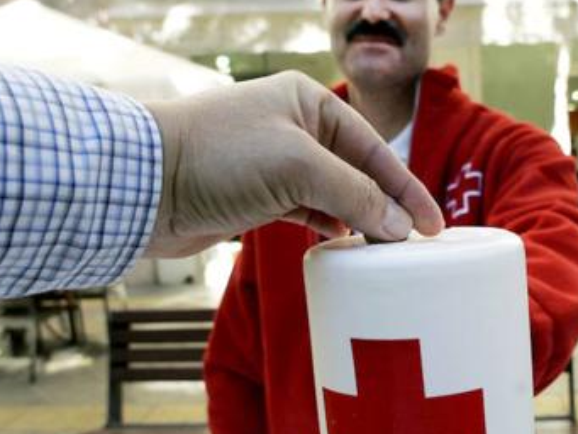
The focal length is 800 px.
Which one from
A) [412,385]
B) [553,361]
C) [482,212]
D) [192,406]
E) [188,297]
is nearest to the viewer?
[412,385]

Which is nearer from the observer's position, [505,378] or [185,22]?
[505,378]

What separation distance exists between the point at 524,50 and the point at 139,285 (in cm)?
534

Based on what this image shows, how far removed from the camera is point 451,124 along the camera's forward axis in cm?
150

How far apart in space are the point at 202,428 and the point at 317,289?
3.00 meters

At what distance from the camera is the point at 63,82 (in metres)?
0.82

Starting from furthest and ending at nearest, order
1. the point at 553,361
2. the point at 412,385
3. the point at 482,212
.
the point at 482,212 > the point at 553,361 > the point at 412,385

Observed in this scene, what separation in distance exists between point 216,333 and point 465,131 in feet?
2.19

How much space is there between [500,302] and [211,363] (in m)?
1.03

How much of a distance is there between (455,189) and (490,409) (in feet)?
2.27

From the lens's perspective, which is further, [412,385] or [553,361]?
[553,361]

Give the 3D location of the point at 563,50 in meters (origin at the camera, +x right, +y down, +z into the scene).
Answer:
(3.20, -1.94, 9.25)

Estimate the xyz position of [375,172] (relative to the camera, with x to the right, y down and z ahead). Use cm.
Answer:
(10, -5, 90)

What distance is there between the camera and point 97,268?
2.82 feet

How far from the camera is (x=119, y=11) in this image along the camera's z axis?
935 centimetres

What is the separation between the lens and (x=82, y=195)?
0.78 meters

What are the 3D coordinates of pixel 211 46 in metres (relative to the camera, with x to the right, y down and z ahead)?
(-0.86, -1.89, 8.96)

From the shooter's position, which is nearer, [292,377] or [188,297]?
[292,377]

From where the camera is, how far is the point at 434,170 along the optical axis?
146cm

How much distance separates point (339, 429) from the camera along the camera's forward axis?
80 cm

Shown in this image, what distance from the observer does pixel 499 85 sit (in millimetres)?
10077

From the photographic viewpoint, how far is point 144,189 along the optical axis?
825 millimetres

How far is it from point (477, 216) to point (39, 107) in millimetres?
828
